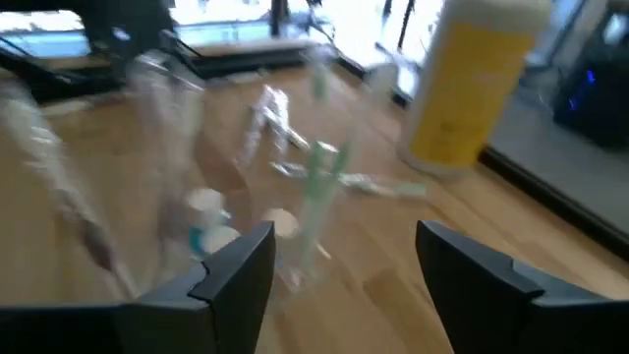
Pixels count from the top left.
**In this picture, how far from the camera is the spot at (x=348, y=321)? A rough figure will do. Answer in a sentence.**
The distance from the camera to the spot at (x=348, y=321) is 260 mm.

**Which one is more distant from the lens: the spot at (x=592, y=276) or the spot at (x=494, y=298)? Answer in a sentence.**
Out of the spot at (x=592, y=276) and the spot at (x=494, y=298), the one further from the camera is the spot at (x=592, y=276).

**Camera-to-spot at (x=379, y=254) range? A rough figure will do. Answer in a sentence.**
In camera coordinates, the spot at (x=379, y=254) has a depth of 316 mm.

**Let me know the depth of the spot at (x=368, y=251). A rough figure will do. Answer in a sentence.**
Along the camera's viewing axis, the spot at (x=368, y=251) is 318 mm out.

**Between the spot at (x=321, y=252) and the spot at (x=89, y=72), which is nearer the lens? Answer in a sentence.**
In the depth comparison of the spot at (x=89, y=72) and the spot at (x=321, y=252), the closer one is the spot at (x=321, y=252).

